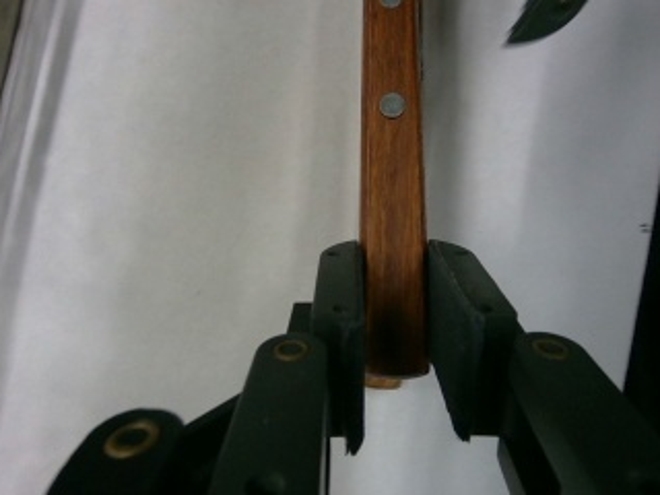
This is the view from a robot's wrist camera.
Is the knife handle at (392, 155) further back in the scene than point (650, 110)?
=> No
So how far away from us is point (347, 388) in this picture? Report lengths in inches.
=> Around 2.7in.
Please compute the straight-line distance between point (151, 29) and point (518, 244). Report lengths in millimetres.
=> About 157mm.
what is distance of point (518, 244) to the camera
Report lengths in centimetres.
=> Close to 14.1cm.
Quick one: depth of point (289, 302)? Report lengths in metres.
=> Its depth is about 0.154m.
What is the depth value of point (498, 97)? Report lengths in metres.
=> About 0.146m from the camera.
